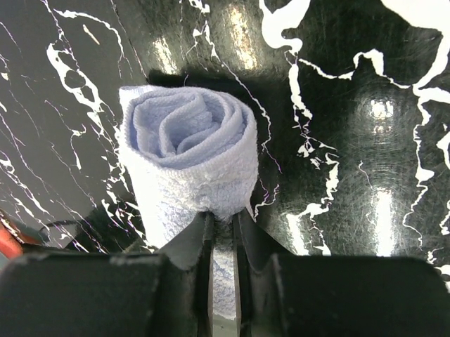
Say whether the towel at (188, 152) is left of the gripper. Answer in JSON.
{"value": true}
